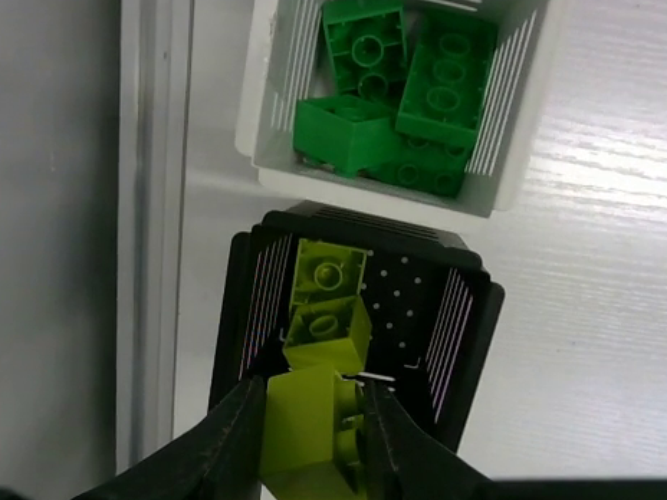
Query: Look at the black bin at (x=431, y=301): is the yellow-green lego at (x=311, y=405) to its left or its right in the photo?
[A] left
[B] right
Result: [A]
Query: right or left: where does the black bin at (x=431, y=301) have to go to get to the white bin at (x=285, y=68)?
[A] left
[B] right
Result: [A]
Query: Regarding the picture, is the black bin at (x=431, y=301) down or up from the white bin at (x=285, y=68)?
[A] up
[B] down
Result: [B]
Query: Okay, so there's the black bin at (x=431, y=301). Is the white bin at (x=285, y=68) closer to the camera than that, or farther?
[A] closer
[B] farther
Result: [A]
